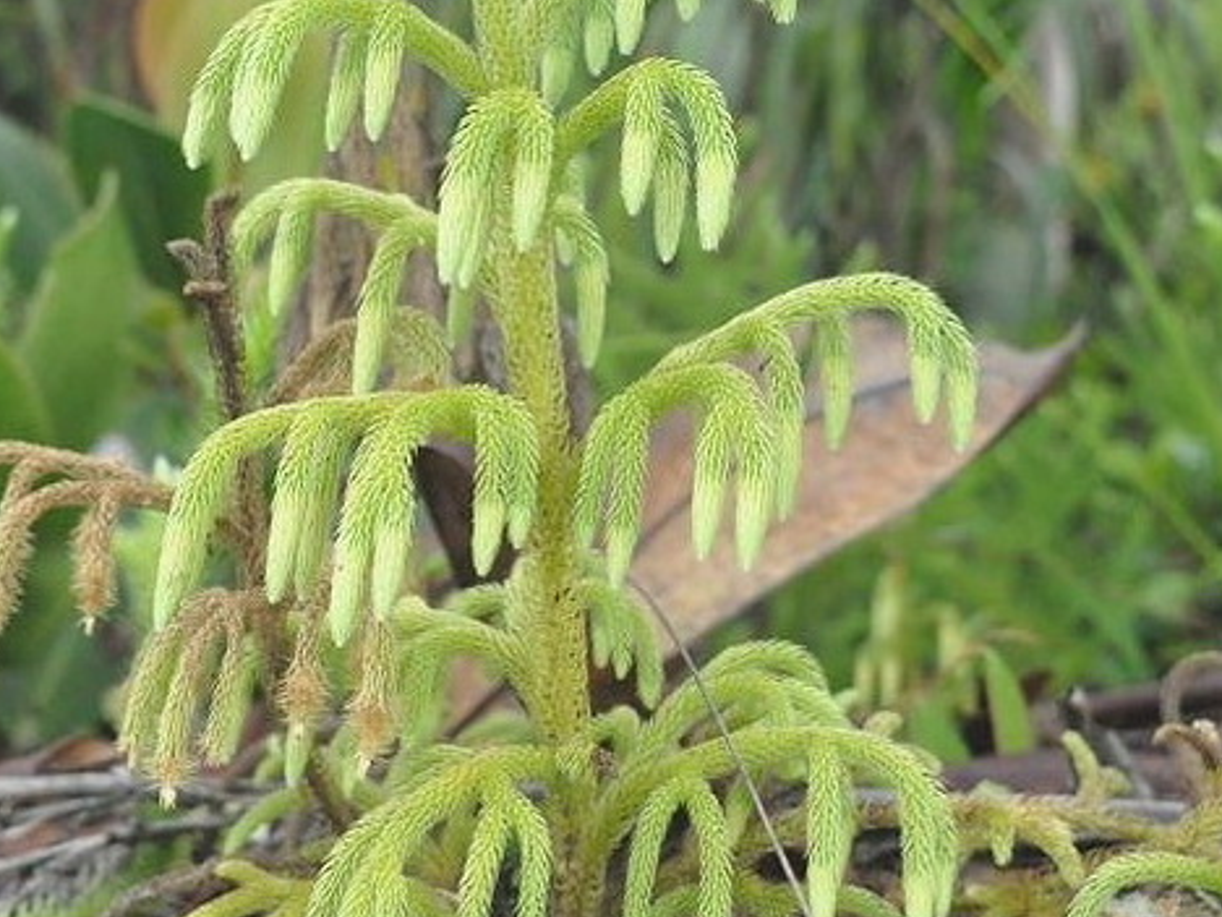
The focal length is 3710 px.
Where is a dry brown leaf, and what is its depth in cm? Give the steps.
Position in the image: (823, 492)
Opposite edges: (447, 711), (1074, 335)
Apparent size = sqrt((1074 - 447)**2 + (711 - 335)**2) = 731 px
Physical size ~ 13.6 cm
Depth = focal length * physical size / apparent size = 3710 * 13.6 / 731 = 69.0 cm
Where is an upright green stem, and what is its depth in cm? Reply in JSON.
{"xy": [536, 387], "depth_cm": 54.0}
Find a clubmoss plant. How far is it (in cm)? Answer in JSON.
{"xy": [547, 479], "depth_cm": 54.5}
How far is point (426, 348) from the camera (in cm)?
56.2
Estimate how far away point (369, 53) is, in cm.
51.5
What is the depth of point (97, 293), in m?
0.789
